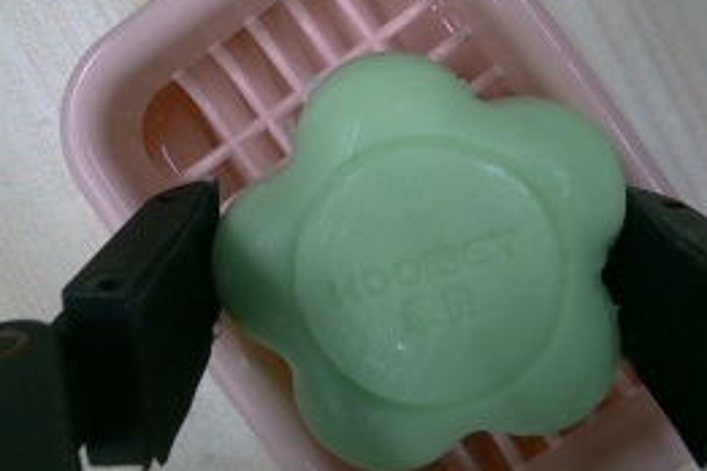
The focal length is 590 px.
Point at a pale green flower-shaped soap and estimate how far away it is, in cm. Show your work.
Position in the image: (410, 253)
Edge pixels: (214, 253), (596, 272)
Apparent size = sqrt((596 - 214)^2 + (272 - 253)^2) = 382 px
Actual size ≈ 4.8 cm
Distance = focal length * actual size / apparent size = 590 * 4.8 / 382 = 7.4 cm
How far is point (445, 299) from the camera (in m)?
0.069
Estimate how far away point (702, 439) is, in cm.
7.0
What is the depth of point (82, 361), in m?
0.066
